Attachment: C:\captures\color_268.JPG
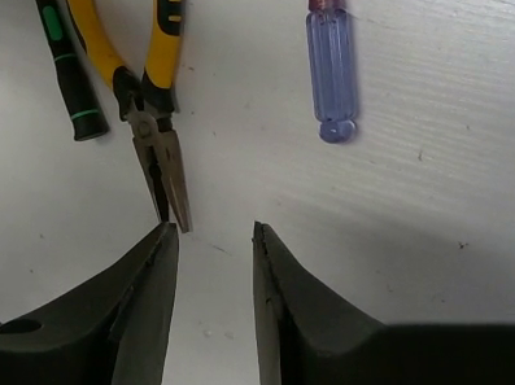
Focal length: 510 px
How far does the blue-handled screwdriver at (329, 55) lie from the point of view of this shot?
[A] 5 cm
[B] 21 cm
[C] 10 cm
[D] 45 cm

B

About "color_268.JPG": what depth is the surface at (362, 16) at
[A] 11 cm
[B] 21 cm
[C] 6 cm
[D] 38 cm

B

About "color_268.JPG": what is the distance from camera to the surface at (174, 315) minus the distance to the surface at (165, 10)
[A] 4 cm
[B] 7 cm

B

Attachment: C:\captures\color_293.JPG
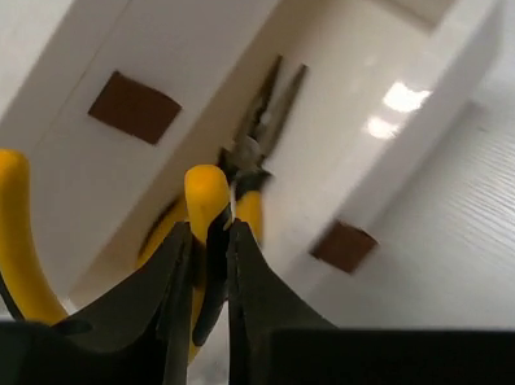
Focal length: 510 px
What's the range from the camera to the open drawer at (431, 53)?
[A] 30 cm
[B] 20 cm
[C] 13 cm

B

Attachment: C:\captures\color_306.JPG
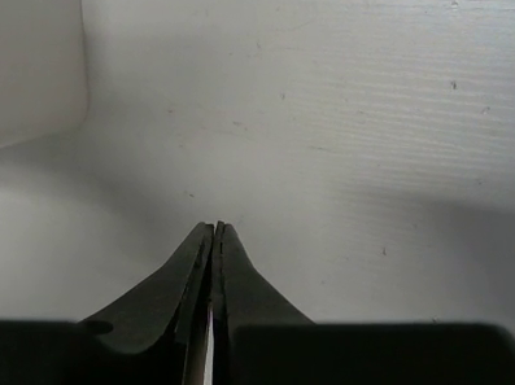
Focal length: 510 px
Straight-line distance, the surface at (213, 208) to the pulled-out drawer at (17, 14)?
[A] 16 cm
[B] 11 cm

A

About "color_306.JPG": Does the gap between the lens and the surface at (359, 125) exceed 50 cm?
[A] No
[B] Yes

A

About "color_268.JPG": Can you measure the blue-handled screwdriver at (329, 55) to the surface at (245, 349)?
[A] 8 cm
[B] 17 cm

B

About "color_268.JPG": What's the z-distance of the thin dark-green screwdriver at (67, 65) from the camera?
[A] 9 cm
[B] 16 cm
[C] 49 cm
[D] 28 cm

D

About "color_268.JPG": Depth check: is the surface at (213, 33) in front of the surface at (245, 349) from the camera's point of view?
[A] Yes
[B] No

A

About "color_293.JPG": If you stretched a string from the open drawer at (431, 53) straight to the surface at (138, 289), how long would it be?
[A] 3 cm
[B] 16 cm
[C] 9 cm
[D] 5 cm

B

